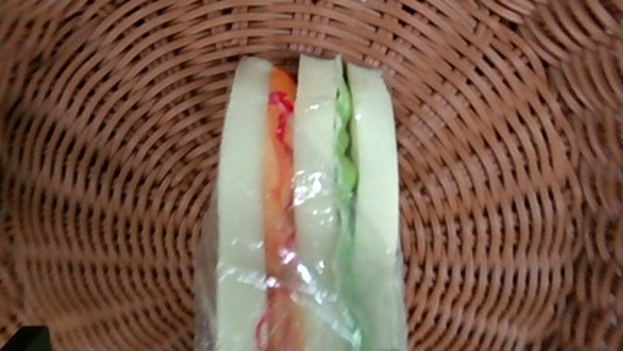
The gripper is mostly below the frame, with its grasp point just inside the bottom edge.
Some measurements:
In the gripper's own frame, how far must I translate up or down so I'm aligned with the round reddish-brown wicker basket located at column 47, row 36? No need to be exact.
9 centimeters up

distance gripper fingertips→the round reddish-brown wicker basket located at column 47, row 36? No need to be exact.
Roughly 12 centimeters

